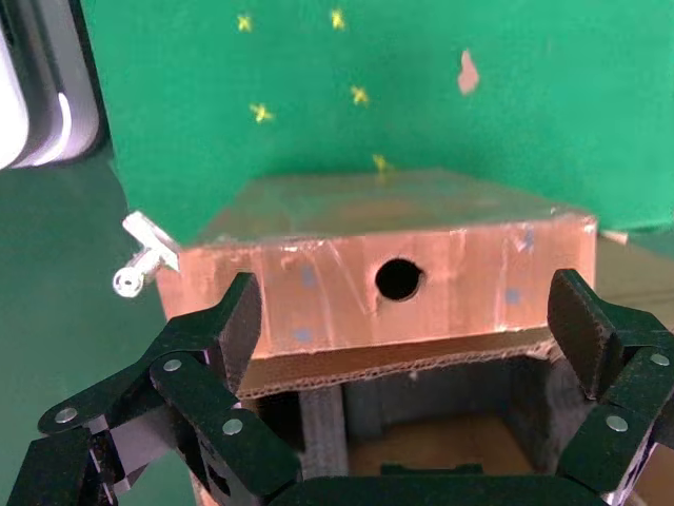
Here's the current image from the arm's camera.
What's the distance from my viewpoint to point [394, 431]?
Point [394, 431] appears at a camera distance of 21.6in.
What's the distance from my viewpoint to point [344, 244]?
Point [344, 244] appears at a camera distance of 7.5in.
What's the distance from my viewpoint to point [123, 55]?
Point [123, 55] appears at a camera distance of 15.5in.
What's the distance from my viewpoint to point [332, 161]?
Point [332, 161] appears at a camera distance of 16.6in.
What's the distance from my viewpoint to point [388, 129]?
Point [388, 129] appears at a camera distance of 16.3in.
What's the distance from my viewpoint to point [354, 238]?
Point [354, 238] appears at a camera distance of 7.5in.
